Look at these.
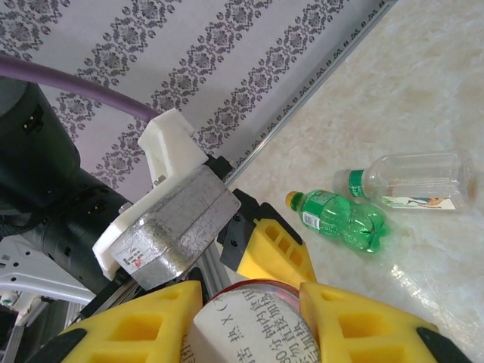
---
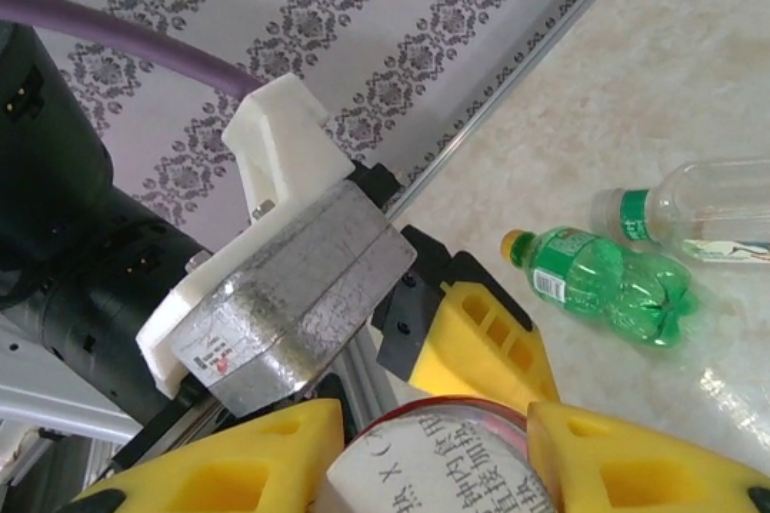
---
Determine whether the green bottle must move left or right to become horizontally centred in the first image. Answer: left
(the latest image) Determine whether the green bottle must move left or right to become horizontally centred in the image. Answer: left
